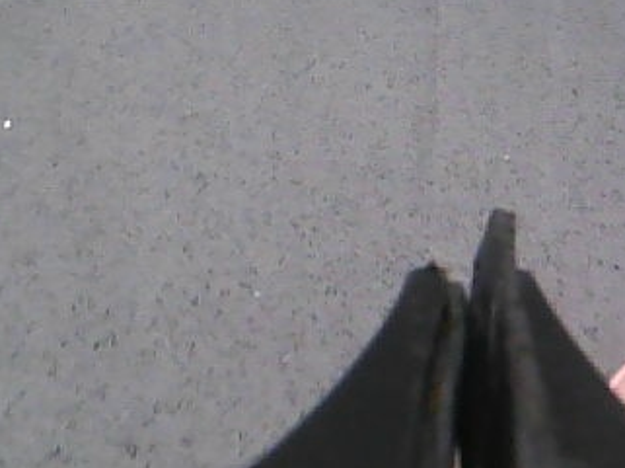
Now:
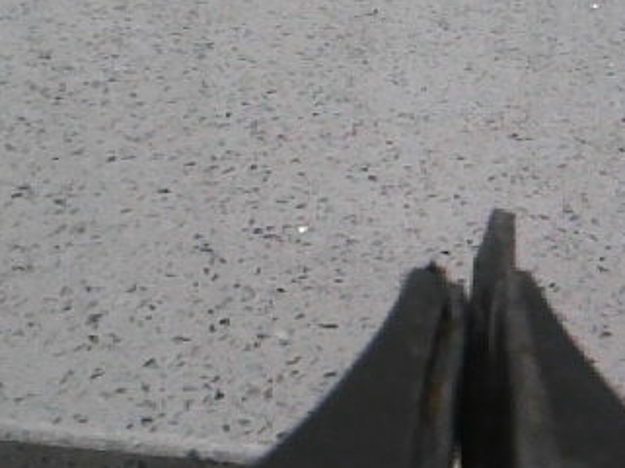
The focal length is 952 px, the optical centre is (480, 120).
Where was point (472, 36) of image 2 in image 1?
out of view
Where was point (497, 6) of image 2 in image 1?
[191, 404]
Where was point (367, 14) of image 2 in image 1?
out of view
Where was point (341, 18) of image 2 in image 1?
out of view
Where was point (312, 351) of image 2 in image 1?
out of view
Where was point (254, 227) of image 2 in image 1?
out of view
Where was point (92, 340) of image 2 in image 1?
out of view
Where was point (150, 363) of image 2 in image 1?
out of view
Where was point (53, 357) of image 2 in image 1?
out of view
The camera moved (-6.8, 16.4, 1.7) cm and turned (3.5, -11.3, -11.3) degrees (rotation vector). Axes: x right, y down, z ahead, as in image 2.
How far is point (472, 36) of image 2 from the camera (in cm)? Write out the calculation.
In image 1: out of view, so can't triangulate
Depth ~ 34.9 cm
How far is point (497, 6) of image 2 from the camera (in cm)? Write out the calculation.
In image 1: (191, 404)
Lens distortion: small
Without the rotation = (191, 404) rotated by (-3.5, 11.3, 11.3) degrees = (329, 411)
Shift in y = 411 - 6 = 405 px
Pixels from centre = 411 - 120 = 291 px
Depth = (focal length * move down - pixels from centre * move ahead) / shift = (952 * 16.4 - 291 * 1.7) / 405 = (15612.8 - 494.7) / 405 = 15118.1 / 405 = 37.3 cm
